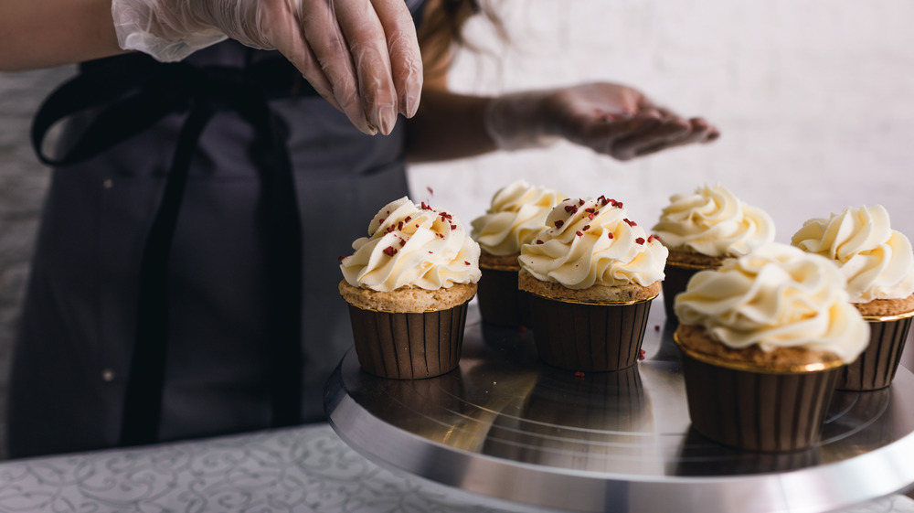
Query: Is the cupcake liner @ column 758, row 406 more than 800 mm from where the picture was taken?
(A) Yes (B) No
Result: B
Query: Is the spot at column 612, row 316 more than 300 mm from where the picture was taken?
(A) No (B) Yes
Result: B
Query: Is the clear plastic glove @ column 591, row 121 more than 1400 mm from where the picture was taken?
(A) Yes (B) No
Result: B
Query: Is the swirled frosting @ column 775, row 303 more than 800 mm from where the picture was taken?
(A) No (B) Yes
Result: A
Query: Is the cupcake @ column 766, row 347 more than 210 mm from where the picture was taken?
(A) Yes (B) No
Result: A
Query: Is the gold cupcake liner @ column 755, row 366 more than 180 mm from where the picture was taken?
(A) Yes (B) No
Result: A
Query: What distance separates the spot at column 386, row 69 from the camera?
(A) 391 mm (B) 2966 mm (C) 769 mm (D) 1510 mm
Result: A
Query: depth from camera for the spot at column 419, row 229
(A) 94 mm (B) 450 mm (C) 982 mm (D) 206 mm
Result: B
